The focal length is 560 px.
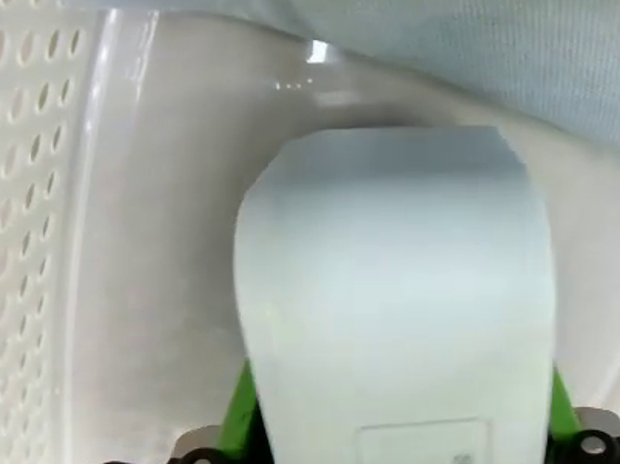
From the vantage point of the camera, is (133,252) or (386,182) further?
(133,252)

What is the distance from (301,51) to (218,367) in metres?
0.093

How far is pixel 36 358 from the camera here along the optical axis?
142mm

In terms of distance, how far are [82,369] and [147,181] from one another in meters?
0.060

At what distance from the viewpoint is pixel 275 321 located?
0.277 feet

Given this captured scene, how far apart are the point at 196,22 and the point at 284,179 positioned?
69 millimetres

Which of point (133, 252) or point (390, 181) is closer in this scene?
point (390, 181)

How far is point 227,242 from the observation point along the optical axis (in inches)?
6.07

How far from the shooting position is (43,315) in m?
0.140

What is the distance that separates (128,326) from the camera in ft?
0.505

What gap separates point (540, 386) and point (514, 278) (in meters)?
0.021

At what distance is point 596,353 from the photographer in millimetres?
172

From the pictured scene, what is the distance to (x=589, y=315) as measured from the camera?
0.168 m

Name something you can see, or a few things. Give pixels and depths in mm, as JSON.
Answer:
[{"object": "white rounded rectangular box", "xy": [394, 324], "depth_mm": 83}]

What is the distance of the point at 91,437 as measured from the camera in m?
0.162

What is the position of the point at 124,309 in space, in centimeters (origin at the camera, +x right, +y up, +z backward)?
(-5.3, -2.2, -15.3)

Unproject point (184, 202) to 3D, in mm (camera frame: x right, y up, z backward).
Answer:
(-34, 8, -149)
